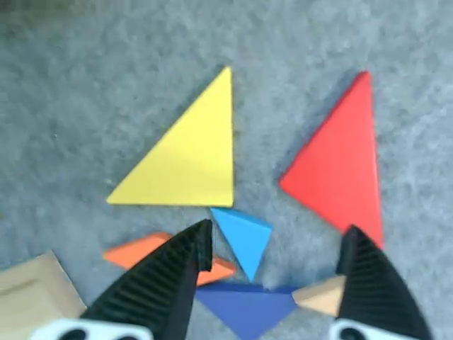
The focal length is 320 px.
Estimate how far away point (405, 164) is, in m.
0.162
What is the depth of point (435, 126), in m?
0.157
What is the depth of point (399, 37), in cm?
14.9
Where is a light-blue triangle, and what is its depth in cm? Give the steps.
Position in the image: (243, 239)
Opposite edges: (229, 245), (266, 224)
Apparent size = sqrt((266 - 229)^2 + (245 - 224)^2) = 43 px
Actual size ≈ 2.3 cm
Depth = focal length * actual size / apparent size = 320 * 2.3 / 43 = 17.1 cm
